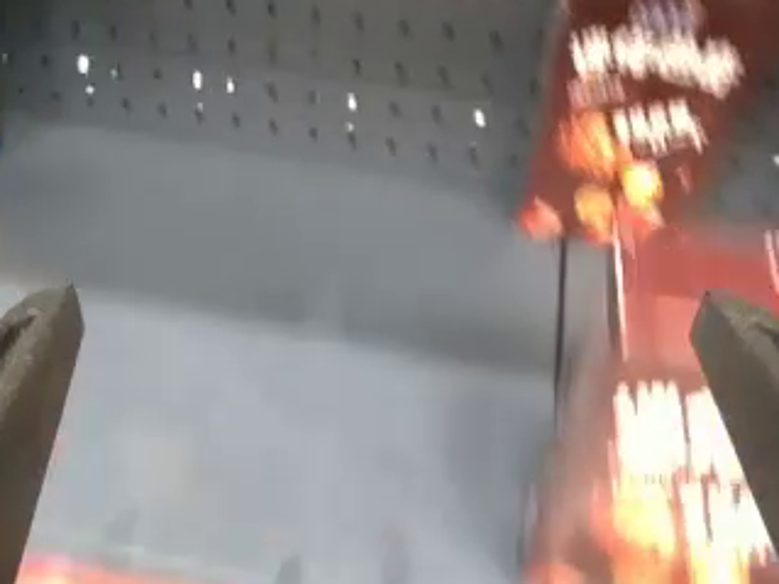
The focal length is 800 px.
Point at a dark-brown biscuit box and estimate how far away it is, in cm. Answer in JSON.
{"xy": [667, 30], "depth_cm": 38.2}
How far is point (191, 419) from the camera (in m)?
0.35
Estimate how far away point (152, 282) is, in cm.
40.9
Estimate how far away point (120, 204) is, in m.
0.45
